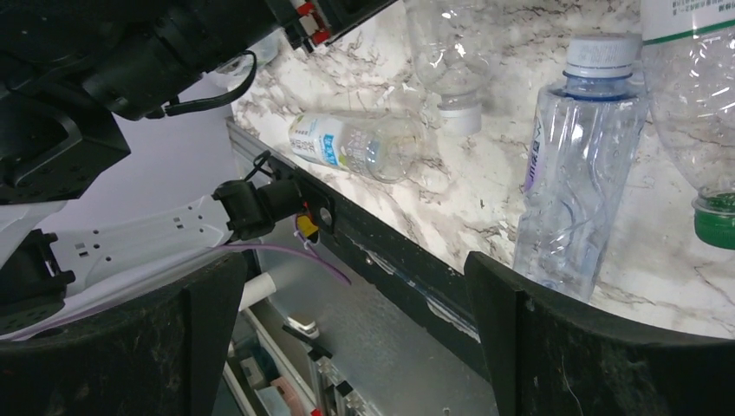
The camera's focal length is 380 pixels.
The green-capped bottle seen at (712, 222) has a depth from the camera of 176 mm.
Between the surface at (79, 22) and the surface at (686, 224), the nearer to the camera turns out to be the surface at (79, 22).
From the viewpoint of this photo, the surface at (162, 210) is 790 mm away.
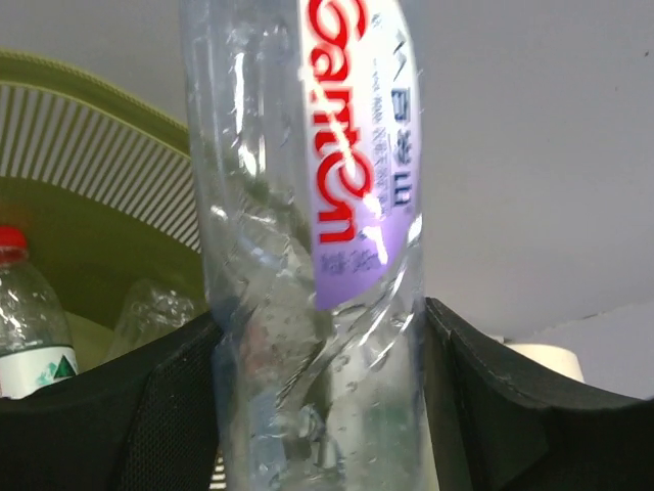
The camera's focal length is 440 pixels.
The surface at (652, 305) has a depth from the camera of 776 mm.
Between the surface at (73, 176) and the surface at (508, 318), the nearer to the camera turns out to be the surface at (73, 176).
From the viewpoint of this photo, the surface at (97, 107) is 251 mm away.
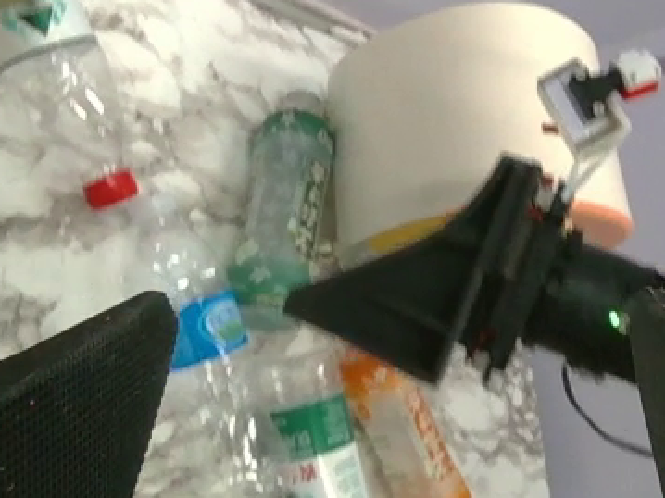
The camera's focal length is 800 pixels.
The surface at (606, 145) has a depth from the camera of 368 mm.
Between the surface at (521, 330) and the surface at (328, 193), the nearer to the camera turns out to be the surface at (521, 330).
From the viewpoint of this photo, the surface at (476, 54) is 588 mm away.
